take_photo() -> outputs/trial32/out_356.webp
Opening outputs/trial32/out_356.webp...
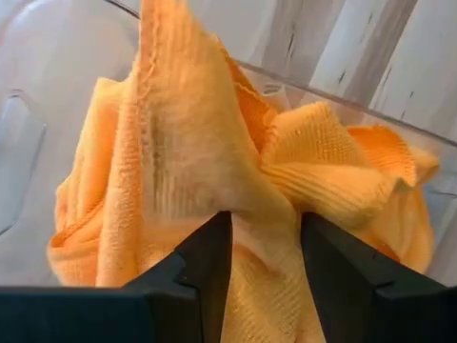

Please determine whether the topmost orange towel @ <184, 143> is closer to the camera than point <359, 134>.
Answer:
Yep
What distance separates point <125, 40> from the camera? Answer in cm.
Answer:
The depth is 22.2 cm.
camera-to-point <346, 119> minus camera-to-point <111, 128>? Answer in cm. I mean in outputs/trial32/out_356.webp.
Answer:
Point <346, 119> sits 5.0 cm further back.
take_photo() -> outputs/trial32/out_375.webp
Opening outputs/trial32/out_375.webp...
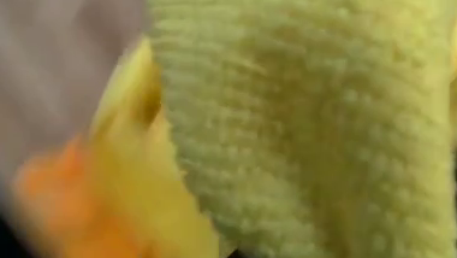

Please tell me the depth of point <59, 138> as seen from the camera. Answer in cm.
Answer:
Somewhere near 39.5 cm.
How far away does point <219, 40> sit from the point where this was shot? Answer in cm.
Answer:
Point <219, 40> sits about 7.7 cm away.
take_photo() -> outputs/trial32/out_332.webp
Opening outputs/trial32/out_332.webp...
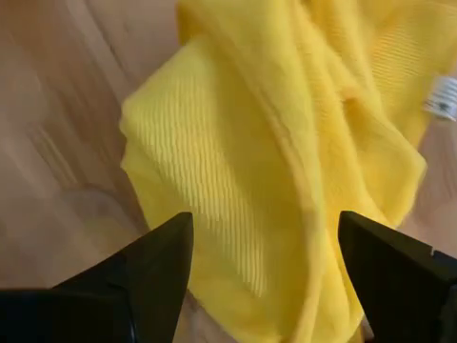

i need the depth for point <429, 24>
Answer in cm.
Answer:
Around 15.4 cm.
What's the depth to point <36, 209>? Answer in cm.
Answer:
Around 20.5 cm.
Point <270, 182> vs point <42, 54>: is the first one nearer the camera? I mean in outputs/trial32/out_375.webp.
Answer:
Yep
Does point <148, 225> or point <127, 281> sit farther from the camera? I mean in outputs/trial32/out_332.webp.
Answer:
Point <148, 225>, I'd say.
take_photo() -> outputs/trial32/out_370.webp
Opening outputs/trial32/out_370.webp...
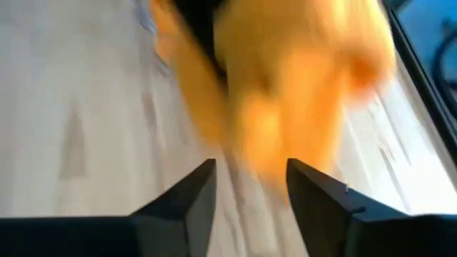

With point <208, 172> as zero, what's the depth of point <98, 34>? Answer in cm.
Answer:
I'd say 28.0 cm.
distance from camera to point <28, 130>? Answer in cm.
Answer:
The camera is 30.3 cm from point <28, 130>.
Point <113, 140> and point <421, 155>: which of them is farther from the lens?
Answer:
Point <421, 155> is deeper.
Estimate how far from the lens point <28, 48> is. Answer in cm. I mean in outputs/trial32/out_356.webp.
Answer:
The camera is 22.8 cm from point <28, 48>.
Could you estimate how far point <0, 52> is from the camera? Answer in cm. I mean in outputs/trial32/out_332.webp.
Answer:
It's 17.2 cm away.
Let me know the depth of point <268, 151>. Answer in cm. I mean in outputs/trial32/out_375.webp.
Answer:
The camera is 7.4 cm from point <268, 151>.
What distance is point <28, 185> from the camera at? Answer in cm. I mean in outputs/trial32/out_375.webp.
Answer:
I'd estimate 39.4 cm.
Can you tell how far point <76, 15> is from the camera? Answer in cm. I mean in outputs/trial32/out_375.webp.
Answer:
Close to 36.8 cm.
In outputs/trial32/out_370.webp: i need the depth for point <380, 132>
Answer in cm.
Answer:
The depth is 40.8 cm.
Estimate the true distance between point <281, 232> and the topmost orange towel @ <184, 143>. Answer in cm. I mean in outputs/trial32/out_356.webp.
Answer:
roughly 4.7 cm
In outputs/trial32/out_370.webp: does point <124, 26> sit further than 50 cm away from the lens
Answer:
Nope
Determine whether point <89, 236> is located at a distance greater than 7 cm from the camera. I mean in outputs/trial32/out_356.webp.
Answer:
Yep
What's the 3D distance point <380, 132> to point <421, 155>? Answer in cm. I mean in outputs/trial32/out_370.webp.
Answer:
Around 8.5 cm.
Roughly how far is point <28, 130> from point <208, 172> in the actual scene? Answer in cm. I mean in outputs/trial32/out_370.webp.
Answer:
approx 33.8 cm
